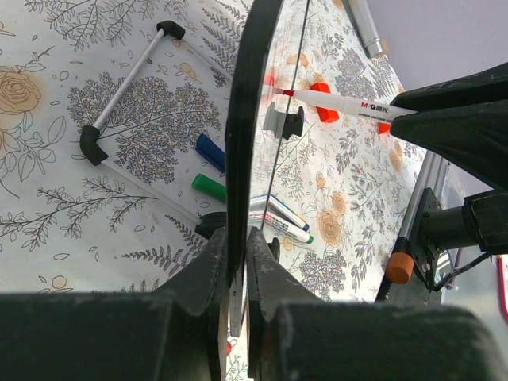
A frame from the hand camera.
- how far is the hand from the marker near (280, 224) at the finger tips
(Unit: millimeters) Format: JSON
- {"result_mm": 169}
